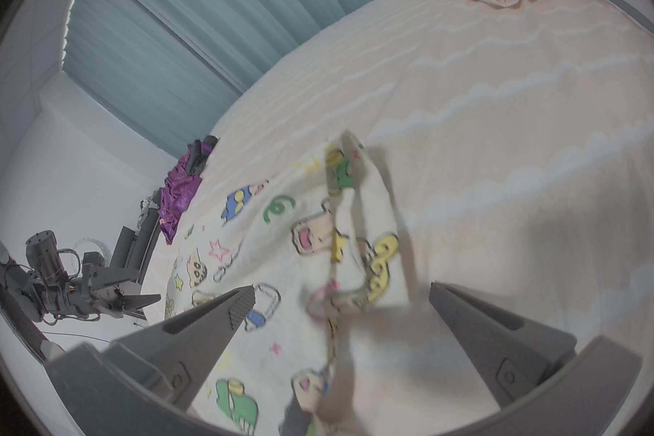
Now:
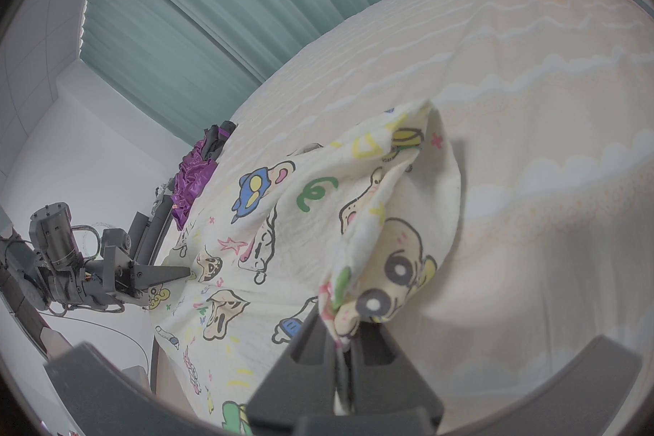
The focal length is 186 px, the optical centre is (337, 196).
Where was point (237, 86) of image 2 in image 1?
[218, 95]
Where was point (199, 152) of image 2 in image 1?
[183, 167]
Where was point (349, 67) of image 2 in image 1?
[315, 92]
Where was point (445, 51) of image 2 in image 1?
[390, 81]
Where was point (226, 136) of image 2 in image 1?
[208, 151]
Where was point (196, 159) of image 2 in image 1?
[181, 175]
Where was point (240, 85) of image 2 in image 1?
[221, 94]
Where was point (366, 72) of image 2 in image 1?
[327, 100]
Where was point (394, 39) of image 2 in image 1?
[354, 64]
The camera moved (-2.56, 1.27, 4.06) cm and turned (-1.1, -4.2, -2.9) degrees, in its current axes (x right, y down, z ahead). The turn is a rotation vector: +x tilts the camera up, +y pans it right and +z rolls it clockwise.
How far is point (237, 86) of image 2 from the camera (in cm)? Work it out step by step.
Match in image 1: (218, 95)
Lens distortion: too large to triangulate
Estimated depth ~ 141.4 cm
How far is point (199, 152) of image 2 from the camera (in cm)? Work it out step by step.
Match in image 1: (183, 167)
Lens distortion: too large to triangulate
Estimated depth ~ 61.0 cm
